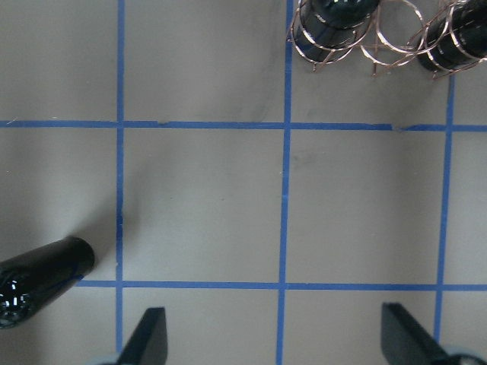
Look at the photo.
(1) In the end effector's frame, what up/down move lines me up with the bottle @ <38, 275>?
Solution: It's 3.0 in down.
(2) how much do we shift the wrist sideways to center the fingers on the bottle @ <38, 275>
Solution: From here, 10.1 in to the left.
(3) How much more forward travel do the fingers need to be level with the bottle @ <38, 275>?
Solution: 9.8 in more.
